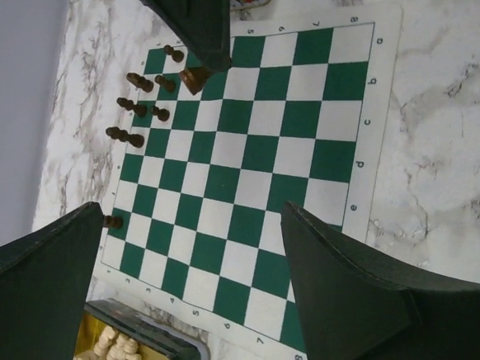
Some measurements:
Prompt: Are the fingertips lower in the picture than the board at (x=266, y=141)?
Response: Yes.

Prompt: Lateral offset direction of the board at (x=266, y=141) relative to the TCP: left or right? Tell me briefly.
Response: Right, judging by the image.

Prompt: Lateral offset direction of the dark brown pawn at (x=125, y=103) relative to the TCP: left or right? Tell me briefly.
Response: Left, judging by the image.

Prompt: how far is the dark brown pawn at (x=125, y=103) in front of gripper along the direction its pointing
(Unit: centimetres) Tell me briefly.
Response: Approximately 27.2cm.

